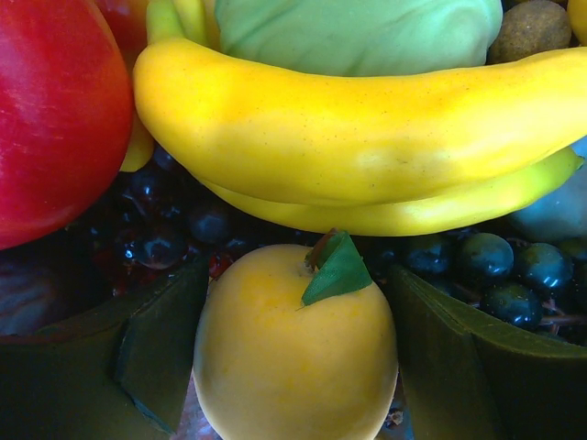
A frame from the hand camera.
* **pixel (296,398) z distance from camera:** 4.0 inches.
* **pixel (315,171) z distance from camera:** 3.5 inches.
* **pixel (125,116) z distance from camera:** 3.8 inches.
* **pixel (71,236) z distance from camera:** 5.1 inches.
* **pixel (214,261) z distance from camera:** 6.0 inches.
